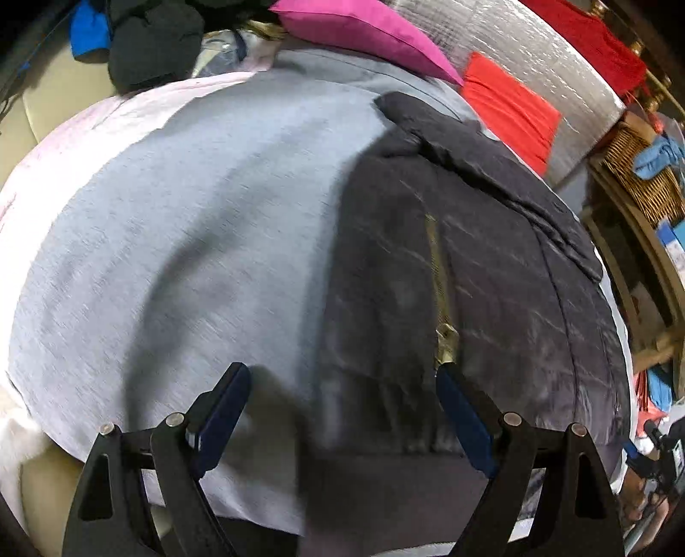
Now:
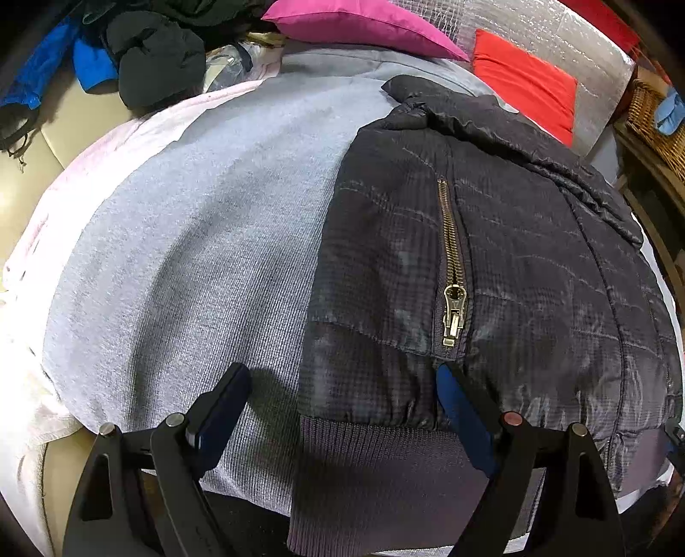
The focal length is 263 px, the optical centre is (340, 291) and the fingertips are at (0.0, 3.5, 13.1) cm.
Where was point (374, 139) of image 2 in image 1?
[375, 170]
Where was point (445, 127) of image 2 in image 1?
[435, 156]
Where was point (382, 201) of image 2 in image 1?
[382, 240]
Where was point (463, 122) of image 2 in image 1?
[453, 155]
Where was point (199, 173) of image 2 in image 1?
[186, 175]
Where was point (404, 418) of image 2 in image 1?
[403, 447]
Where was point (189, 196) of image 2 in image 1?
[176, 201]
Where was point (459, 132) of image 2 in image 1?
[448, 164]
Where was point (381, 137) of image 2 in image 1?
[381, 168]
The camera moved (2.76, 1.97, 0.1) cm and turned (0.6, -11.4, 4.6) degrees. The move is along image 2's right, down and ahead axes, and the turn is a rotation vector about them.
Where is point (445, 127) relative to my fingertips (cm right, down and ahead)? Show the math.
In image 1: (435, 156)
Lens distortion: too large to triangulate
Estimated depth ~ 20.1 cm
Right of the camera ~ 10.1 cm
Down from the camera ~ -15.7 cm
Offset = (right, down, depth) - fingertips = (10.1, -15.7, 20.1) - (0.0, 3.5, 13.1) = (10.1, -19.2, 7.0) cm
Between the fingers? no
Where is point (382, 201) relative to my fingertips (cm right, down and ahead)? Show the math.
In image 1: (382, 240)
Lens distortion: small
Without the rotation = (382, 240) rotated by (-0.6, 11.4, -4.6) degrees = (434, 235)
Shift in x = 434 - 382 = 52 px
Pixels from centre = 434 - 340 = 94 px
Depth = (focal length * move right - pixels from centre * move ahead) / shift = (263 * 2.76 - 94 * 0.1) / 52 = (725.88 - 9.4) / 52 = 716.48 / 52 = 13.8 cm
Right of the camera ~ 2.4 cm
Down from the camera ~ -5.0 cm
Offset = (right, down, depth) - fingertips = (2.4, -5.0, 13.8) - (0.0, 3.5, 13.1) = (2.4, -8.5, 0.7) cm
Between the fingers? no
